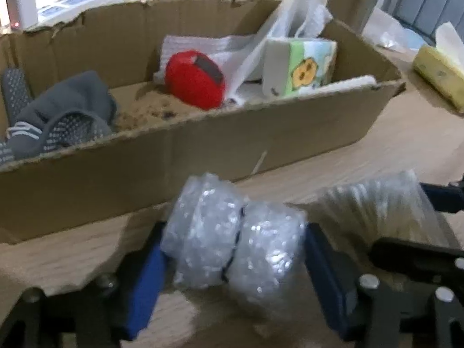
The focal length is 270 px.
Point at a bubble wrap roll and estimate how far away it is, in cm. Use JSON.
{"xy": [202, 227], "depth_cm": 9.7}
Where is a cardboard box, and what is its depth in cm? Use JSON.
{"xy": [126, 171], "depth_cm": 9.9}
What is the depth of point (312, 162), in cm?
18.4
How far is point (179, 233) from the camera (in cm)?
9.7
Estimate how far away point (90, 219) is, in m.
0.121
